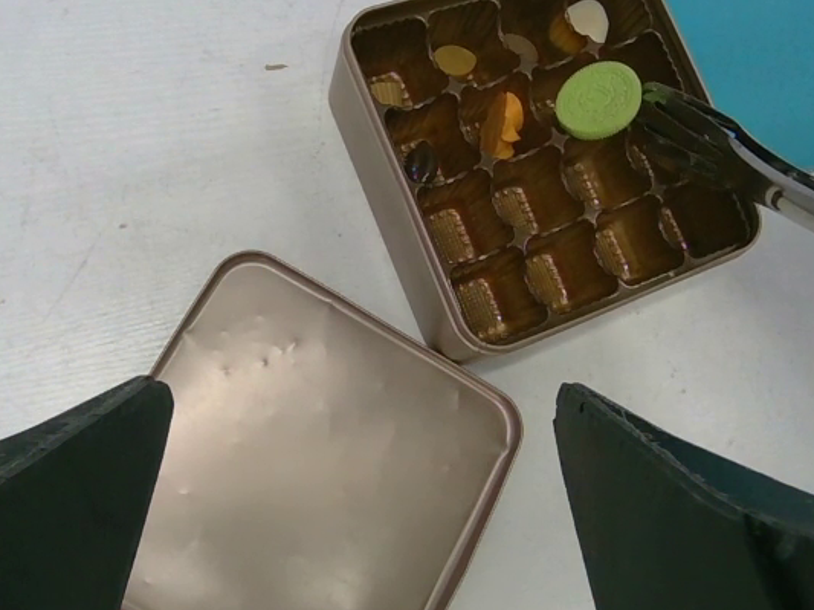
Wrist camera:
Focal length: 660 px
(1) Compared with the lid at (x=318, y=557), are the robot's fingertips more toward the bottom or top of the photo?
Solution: top
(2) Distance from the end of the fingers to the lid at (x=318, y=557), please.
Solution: 213 millimeters
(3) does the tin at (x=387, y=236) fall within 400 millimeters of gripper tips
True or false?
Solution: true
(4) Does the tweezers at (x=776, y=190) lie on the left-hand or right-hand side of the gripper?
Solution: right
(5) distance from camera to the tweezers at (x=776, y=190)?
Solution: 308 millimeters
